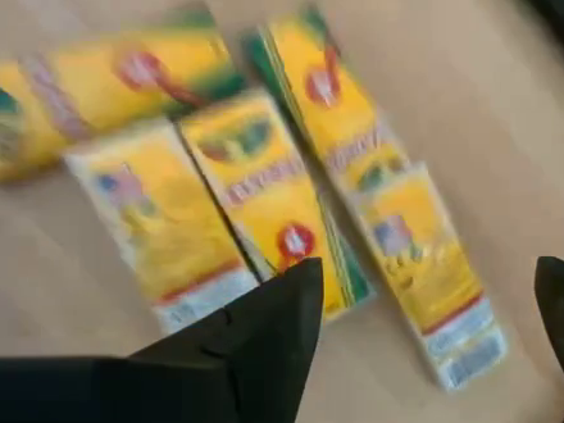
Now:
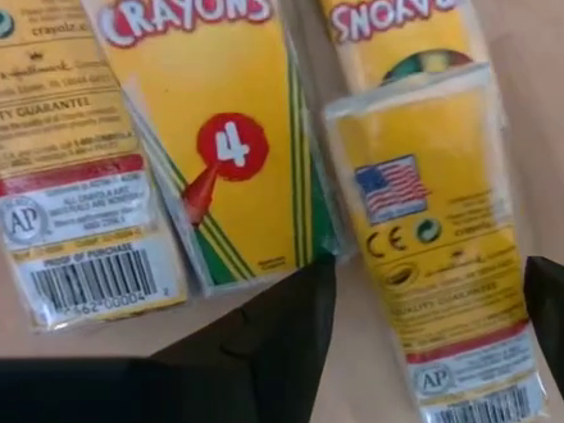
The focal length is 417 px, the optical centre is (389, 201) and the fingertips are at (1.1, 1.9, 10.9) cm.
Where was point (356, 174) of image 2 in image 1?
[374, 235]
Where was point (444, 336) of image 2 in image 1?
[441, 312]
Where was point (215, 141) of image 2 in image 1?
[286, 241]
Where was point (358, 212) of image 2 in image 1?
[380, 256]
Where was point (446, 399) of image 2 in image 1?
[451, 353]
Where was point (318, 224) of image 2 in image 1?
[355, 282]
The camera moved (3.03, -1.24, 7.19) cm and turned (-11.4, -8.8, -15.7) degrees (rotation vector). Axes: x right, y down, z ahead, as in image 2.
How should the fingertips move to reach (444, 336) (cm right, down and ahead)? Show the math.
In image 1: (441, 312)
Lens distortion: small
Corrected for the turn = (441, 312) rotated by (11.4, 8.8, 15.7) degrees = (483, 248)
Shift in y = 248 - 336 = -88 px
Pixels from centre = 248 - 201 = 47 px
Depth = (focal length × move down - pixels from centre × move ahead) / shift = (417 × (-1.24) - 47 × 7.19) / (-88) = (-517.08 - 337.93) / (-88) = -855.01 / (-88) = 9.7 cm
Right of the camera = (x - centre x) × depth / focal length = (444 - 389) × 9.7 / 417 = 1.3 cm
Down from the camera = (y - centre y) × depth / focal length = (336 - 201) × 9.7 / 417 = 3.1 cm
From the fingertips = (right, down, depth) - fingertips = (1.3, 3.1, 9.7) - (1.1, 1.9, 10.9) = (0.2, 1.2, -1.2) cm
Would closing now pinch that exact spot? yes
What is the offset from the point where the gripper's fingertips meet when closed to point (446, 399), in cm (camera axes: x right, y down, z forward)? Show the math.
In image 1: (451, 353)
Lens distortion: small
Corrected for the turn = (451, 353) rotated by (11.4, 8.8, 15.7) degrees = (481, 287)
Shift in y = 287 - 399 = -112 px
Pixels from centre = 287 - 201 = 86 px
Depth = (focal length × move down - pixels from centre × move ahead) / shift = (417 × (-1.24) - 86 × 7.19) / (-112) = (-517.08 - 618.34) / (-112) = -1135.42 / (-112) = 10.1 cm
Right of the camera = (x - centre x) × depth / focal length = (446 - 389) × 10.1 / 417 = 1.4 cm
Down from the camera = (y - centre y) × depth / focal length = (399 - 201) × 10.1 / 417 = 4.8 cm
From the fingertips = (right, down, depth) - fingertips = (1.4, 4.8, 10.1) - (1.1, 1.9, 10.9) = (0.3, 2.9, -0.8) cm
Would closing now pinch that exact spot? no
